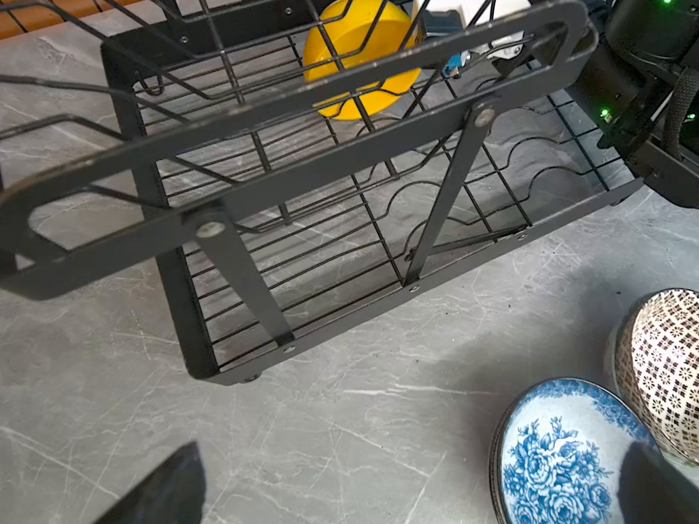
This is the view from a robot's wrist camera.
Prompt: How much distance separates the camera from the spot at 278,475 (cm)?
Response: 34.0 cm

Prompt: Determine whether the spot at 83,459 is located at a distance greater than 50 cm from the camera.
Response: no

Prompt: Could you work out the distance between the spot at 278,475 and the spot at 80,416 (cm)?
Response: 15.0 cm

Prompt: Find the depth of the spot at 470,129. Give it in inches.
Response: 6.0 in

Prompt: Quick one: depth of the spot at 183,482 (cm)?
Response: 9.2 cm

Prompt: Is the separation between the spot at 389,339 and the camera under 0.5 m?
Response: yes

